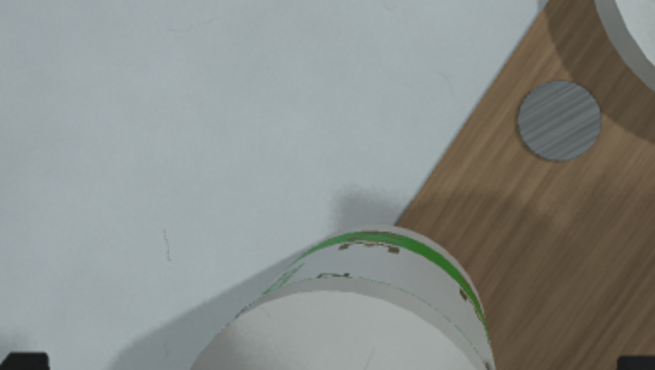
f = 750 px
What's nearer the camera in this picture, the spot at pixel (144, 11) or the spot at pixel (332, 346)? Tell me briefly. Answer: Should be the spot at pixel (332, 346).
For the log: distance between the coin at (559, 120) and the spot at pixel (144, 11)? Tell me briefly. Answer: Approximately 142mm.
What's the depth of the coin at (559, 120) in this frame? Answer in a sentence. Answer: The camera is 231mm from the coin at (559, 120).
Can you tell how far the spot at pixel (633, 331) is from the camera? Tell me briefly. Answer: Approximately 235mm.
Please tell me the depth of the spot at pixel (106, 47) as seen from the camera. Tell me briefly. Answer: Depth: 256mm.
